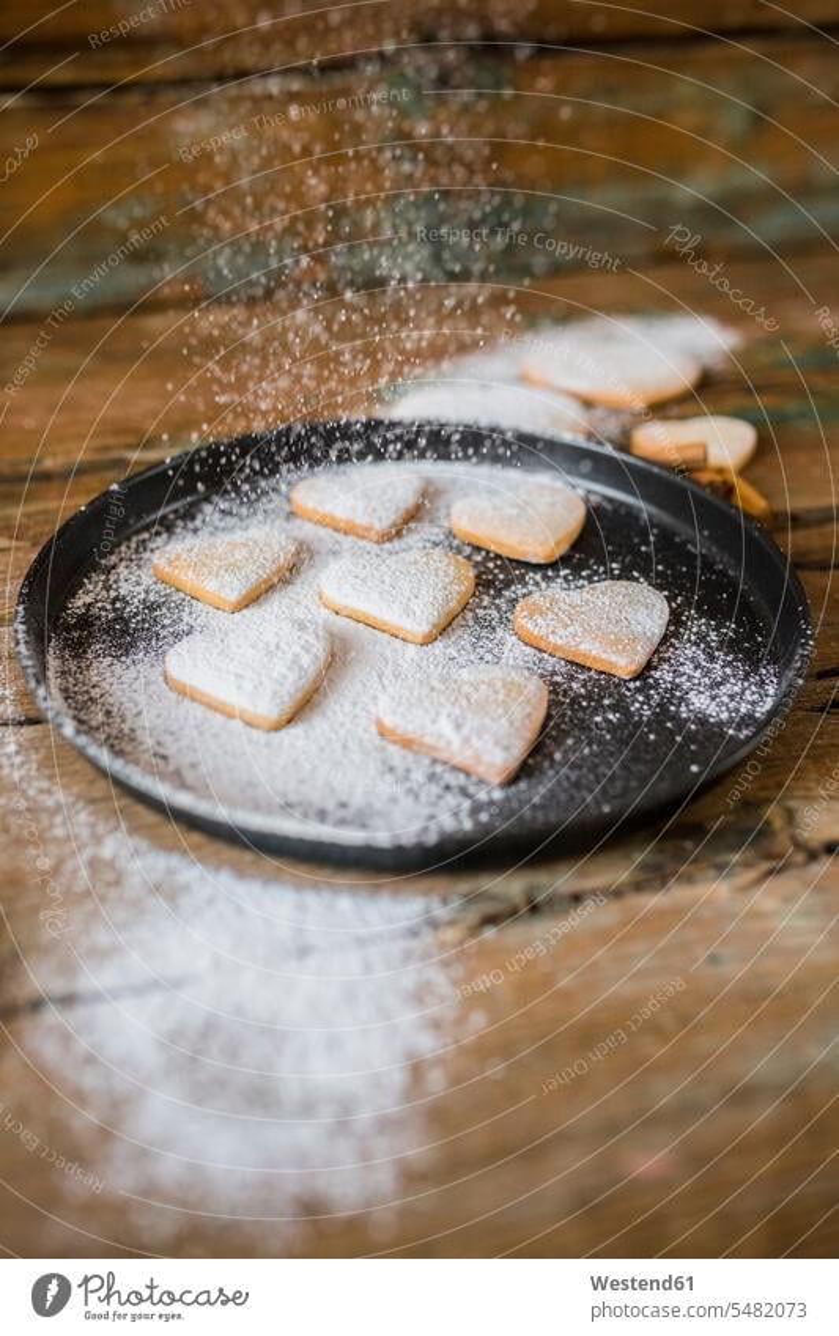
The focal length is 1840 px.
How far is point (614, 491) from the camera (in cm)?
75.2
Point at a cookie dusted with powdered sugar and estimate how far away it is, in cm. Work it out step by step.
Position in the image: (468, 719)
Edge pixels: (376, 718), (543, 721)
Apparent size = √((543 - 376)² + (721 - 718)²) = 167 px
Real size ≈ 5.5 cm
Depth = focal length · real size / apparent size = 1840 · 5.5 / 167 = 60.6 cm
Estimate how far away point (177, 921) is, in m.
0.570
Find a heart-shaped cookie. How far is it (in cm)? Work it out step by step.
Position in the image: (611, 367)
Edge pixels: (524, 359), (701, 376)
Apparent size = √((701 - 524)² + (376 - 359)²) = 178 px
Real size ≈ 8.5 cm
Depth = focal length · real size / apparent size = 1840 · 8.5 / 178 = 87.9 cm
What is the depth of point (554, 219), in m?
1.070
